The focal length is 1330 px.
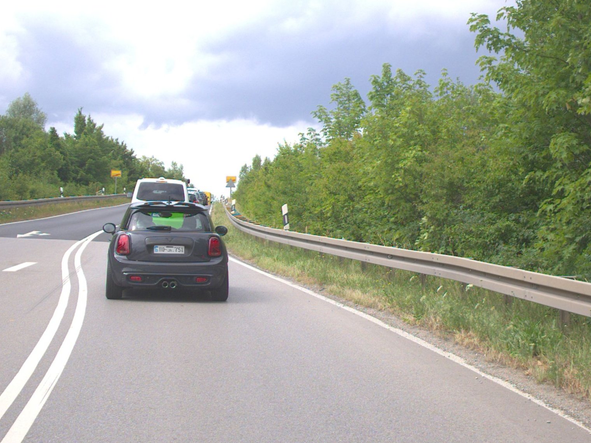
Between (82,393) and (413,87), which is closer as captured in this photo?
(82,393)

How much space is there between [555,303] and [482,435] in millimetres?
4611

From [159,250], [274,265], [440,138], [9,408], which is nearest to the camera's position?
[9,408]

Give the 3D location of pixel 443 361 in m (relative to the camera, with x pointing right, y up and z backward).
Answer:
(1.38, -1.31, -12.52)

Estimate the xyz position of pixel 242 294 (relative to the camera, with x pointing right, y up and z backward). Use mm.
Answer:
(-795, -1093, -20242)

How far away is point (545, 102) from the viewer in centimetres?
2003

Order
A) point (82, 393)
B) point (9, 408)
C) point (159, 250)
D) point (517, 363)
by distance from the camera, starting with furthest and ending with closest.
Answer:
1. point (159, 250)
2. point (517, 363)
3. point (82, 393)
4. point (9, 408)

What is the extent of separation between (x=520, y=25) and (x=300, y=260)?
979cm

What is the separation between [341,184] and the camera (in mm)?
34215

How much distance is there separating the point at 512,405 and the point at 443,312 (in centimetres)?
684

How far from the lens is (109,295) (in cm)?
1929

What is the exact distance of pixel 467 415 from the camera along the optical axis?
946 cm

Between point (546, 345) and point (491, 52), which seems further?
point (491, 52)

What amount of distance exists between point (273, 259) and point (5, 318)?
1378 cm

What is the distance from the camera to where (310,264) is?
26.1 meters

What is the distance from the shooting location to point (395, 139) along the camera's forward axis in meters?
27.4

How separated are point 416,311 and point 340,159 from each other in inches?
720

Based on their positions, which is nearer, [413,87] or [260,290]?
[260,290]

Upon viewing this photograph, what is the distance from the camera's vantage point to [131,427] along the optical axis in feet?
28.7

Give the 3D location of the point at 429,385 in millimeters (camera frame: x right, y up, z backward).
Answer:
(1091, -1335, -10911)

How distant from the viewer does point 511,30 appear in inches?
741

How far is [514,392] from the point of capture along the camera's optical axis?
10548 mm

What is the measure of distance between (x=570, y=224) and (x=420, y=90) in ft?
20.5
